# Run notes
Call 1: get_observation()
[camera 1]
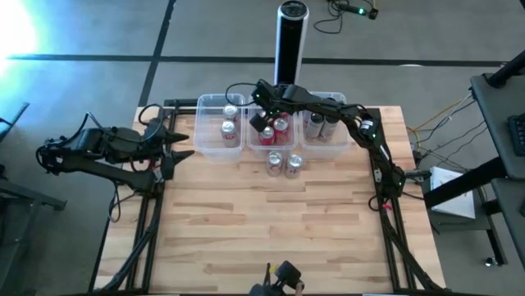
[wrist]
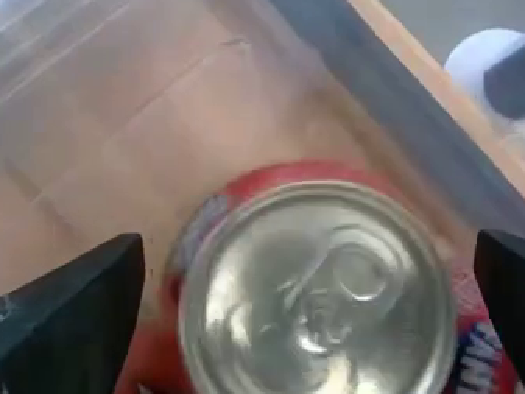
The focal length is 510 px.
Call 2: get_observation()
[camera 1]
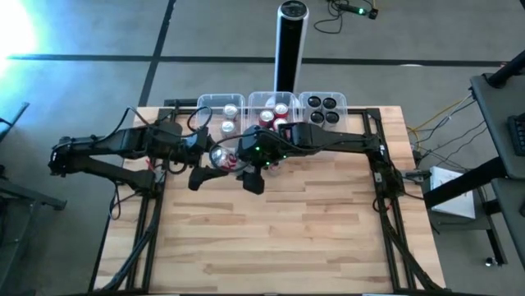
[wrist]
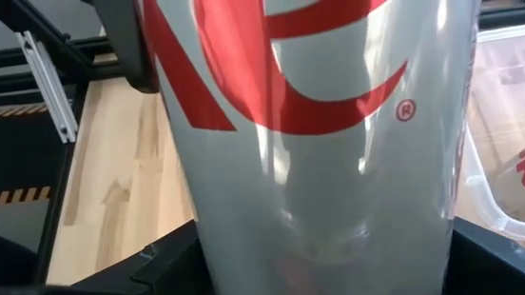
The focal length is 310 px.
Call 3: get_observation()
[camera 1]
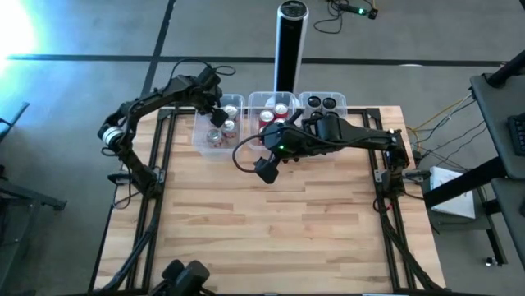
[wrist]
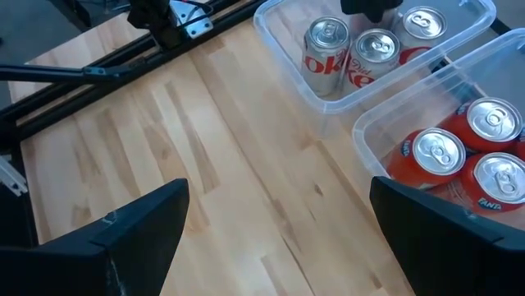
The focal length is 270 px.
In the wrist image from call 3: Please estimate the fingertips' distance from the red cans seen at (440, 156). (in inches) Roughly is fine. I'd put it at 10 inches.
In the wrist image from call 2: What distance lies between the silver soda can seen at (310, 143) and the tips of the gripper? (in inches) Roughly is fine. Something like 2 inches.
